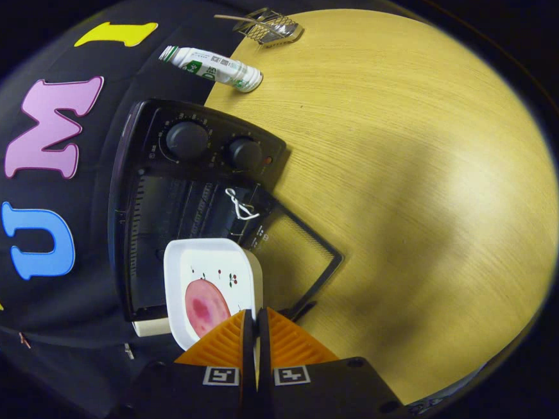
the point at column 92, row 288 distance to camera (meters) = 0.532
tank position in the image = tank not found
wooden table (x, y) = column 407, row 199
